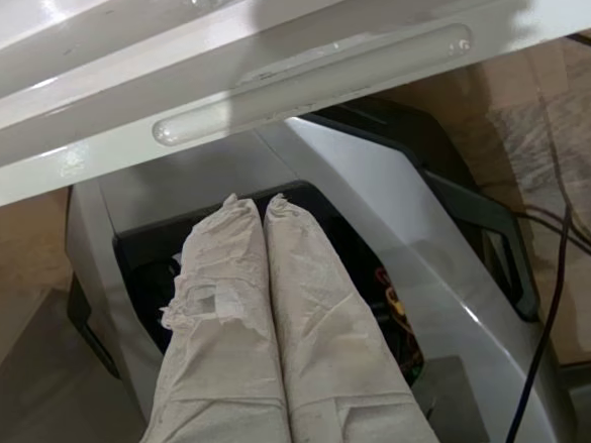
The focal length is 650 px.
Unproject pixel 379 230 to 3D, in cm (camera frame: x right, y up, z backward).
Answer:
(8.5, -1.0, -70.1)

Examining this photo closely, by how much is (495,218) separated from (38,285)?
84.9 cm

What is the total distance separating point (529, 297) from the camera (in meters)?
0.77

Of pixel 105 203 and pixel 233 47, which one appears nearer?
pixel 233 47

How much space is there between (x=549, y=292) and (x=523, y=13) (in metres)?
0.92

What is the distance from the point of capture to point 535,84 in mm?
869

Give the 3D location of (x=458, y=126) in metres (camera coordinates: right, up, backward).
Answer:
(0.213, 0.125, -0.915)

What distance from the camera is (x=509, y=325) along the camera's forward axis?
78.3cm

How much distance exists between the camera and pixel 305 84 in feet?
0.77

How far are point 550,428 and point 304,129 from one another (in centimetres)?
50.0

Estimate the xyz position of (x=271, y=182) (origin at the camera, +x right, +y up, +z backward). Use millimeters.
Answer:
(-27, 39, -669)

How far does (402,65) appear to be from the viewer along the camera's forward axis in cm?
22.4

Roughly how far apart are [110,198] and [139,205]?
0.04m

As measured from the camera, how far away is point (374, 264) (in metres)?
0.76

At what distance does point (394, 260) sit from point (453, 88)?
0.28 meters

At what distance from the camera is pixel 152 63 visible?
28.3 cm

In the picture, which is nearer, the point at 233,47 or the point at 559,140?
the point at 233,47

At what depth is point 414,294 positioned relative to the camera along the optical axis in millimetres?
747

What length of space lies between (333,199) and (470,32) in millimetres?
466

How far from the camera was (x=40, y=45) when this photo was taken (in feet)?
1.50
